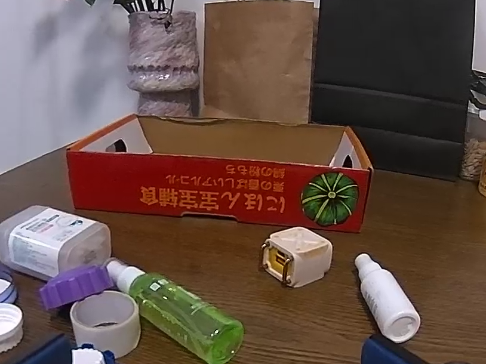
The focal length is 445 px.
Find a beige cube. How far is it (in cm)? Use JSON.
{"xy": [298, 256], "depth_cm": 34.5}
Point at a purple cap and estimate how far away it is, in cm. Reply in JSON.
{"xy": [75, 280], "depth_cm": 28.9}
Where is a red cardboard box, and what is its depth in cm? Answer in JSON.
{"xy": [217, 190], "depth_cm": 46.0}
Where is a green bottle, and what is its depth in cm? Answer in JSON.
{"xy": [187, 316], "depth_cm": 27.4}
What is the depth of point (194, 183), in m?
0.460
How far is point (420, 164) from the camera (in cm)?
66.2
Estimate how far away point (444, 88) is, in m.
0.605
